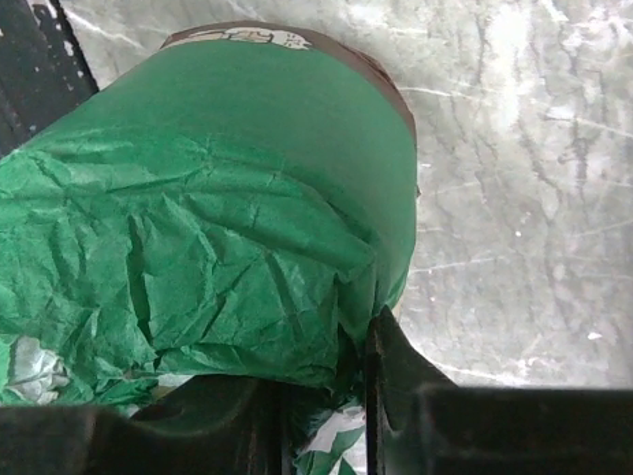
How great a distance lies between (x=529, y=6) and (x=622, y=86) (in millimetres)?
50

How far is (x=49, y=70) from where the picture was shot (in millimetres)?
240

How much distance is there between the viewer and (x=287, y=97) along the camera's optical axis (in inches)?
5.55

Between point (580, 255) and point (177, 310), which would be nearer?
point (177, 310)

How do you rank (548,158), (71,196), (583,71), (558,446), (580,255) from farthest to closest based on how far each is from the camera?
(580,255), (548,158), (583,71), (71,196), (558,446)

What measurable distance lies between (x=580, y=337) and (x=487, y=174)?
11.2 centimetres

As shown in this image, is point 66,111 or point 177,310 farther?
point 66,111

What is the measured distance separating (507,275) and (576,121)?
0.272ft

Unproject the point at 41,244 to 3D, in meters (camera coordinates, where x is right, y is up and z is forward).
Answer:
(-0.052, -0.001, 0.106)

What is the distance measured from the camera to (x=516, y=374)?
296 millimetres

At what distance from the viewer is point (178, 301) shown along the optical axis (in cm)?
10.0

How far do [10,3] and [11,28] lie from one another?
1.0cm

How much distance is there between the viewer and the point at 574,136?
0.22 metres

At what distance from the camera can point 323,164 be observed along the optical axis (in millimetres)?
123

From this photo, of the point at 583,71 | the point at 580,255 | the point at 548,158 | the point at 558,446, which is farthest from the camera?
the point at 580,255

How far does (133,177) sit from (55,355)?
0.04 metres

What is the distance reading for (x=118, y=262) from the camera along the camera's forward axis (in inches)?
4.03

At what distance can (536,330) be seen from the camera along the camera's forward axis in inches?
10.88

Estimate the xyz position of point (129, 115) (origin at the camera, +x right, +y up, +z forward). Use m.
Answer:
(-0.040, 0.026, 0.119)

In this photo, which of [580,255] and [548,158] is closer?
[548,158]

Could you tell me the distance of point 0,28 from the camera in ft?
0.77

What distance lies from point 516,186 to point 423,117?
0.05m

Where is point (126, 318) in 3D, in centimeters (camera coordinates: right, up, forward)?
(-3.4, -1.5, 10.1)
